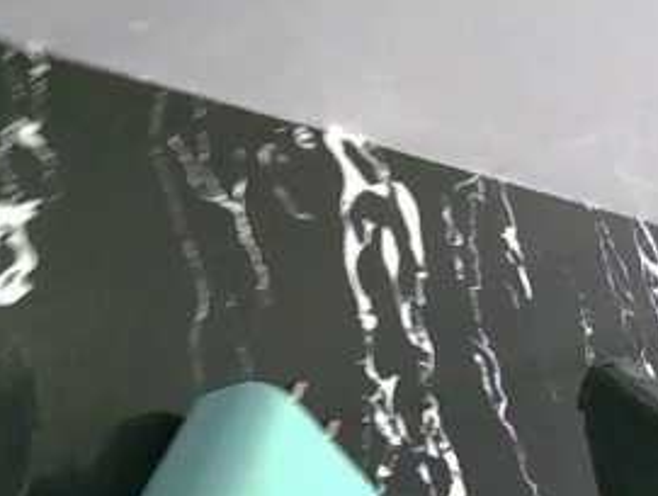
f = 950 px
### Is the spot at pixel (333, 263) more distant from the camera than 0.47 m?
no

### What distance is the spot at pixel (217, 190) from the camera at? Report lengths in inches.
about 9.0 in

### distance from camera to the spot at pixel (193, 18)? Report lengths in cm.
about 20.1 cm

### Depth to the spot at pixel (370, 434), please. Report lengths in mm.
about 243 mm

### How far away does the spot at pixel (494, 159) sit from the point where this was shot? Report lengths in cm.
about 32.6 cm

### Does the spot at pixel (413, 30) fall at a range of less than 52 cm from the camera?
yes

